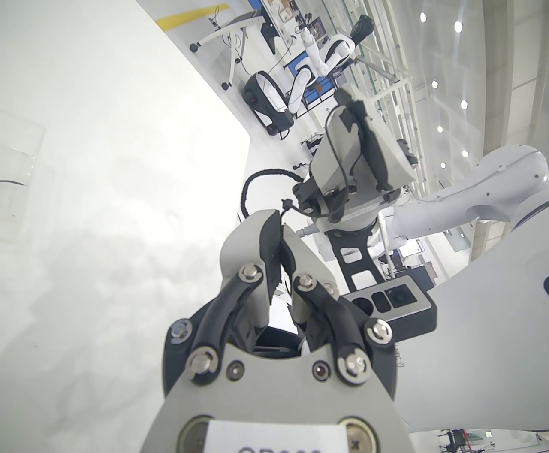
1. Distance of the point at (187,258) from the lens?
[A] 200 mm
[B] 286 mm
[B]
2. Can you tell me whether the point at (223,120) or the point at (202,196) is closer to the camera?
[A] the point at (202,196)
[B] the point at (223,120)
[A]
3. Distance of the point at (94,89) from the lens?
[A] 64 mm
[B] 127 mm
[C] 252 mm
[C]
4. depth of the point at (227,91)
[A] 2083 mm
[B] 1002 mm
[A]
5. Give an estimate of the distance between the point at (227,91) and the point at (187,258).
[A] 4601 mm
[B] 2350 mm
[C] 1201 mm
[B]
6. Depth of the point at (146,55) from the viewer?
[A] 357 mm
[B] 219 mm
[A]
